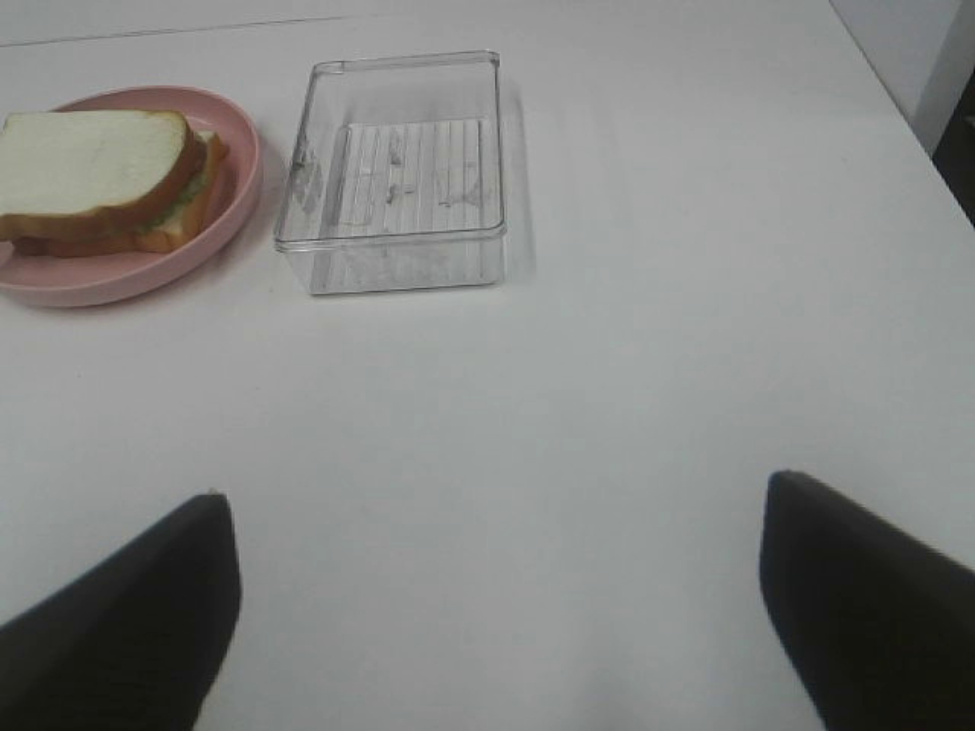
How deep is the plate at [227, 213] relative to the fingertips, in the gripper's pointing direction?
About 14.9 inches.
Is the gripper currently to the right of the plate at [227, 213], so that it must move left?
Yes.
